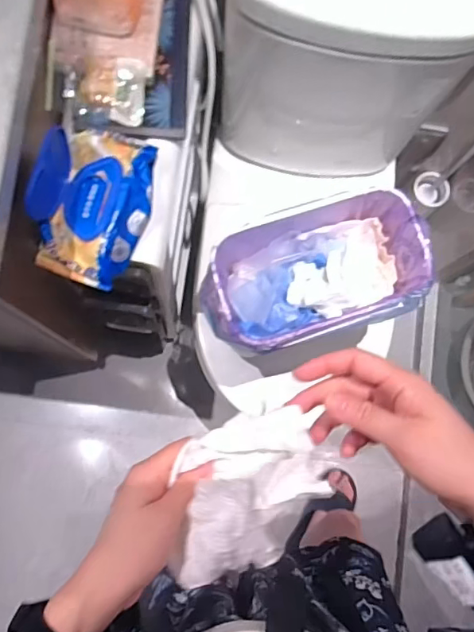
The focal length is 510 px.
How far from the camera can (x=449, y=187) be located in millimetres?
1352

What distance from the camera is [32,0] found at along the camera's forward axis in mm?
556

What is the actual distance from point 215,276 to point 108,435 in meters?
0.834

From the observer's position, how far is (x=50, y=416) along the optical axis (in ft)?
4.216

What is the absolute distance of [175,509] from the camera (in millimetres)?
319

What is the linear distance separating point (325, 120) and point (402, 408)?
87.3cm

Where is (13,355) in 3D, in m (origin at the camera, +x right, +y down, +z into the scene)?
(-0.637, 0.118, 1.427)

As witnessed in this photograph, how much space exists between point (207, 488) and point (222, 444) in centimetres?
3.0

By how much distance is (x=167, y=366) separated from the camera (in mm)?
1332

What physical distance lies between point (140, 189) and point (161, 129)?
91 mm

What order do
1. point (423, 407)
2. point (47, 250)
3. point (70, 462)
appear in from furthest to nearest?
point (70, 462), point (47, 250), point (423, 407)

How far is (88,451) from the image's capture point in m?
1.304

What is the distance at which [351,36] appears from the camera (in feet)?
2.312

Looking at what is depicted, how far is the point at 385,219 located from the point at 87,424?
37.11 inches

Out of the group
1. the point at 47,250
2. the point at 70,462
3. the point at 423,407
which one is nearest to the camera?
the point at 423,407

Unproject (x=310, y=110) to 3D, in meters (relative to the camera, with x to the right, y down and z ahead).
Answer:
(0.147, -0.406, 1.085)

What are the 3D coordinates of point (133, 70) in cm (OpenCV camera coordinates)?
(-13.1, -30.3, 67.4)

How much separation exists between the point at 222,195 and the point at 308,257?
41.1 centimetres

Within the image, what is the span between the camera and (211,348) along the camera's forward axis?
899 millimetres

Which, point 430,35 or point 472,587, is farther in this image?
point 430,35

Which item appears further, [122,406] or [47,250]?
[122,406]

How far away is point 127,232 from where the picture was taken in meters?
0.661
